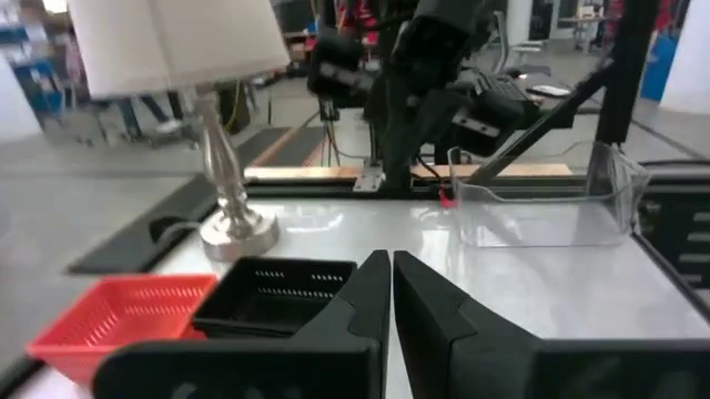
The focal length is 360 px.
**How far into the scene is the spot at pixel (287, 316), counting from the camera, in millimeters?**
434

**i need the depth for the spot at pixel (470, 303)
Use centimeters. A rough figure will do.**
7

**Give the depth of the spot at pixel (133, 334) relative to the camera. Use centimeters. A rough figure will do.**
43

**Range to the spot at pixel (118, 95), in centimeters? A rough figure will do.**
39

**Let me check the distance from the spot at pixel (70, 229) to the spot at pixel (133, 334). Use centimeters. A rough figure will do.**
245

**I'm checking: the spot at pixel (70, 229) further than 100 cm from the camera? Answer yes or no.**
Yes.

